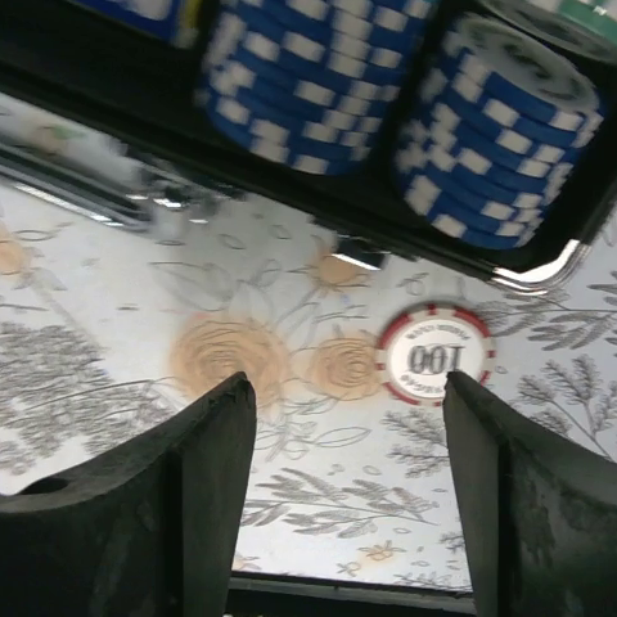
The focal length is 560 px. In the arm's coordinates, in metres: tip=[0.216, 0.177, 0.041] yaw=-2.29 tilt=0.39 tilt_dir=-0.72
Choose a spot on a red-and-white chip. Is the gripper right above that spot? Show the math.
Red-and-white chip: at (436, 341)
Going straight down, the gripper lands at: (350, 316)
Error right in the image ≈ 0.028 m
Error up in the image ≈ -0.010 m
Image right, in the arm's axes = (cos(yaw), sin(yaw)) = (cos(-2.29), sin(-2.29)) = (-0.659, -0.752)
Image up, in the arm's axes = (-sin(yaw), cos(yaw)) = (0.752, -0.659)
Move = error right · image right + error up · image up = 0.028 · (-0.659, -0.752) + (-0.010) · (0.752, -0.659) = (-0.026, -0.014) m
New position = tip + move = (0.216, 0.177) + (-0.026, -0.014) = (0.190, 0.163) m
Distance to move = √((-0.026)² + (-0.014)²) = 0.030 m
Lined up (within 0.02 m)? 0.030 ≥ 0.02, so no
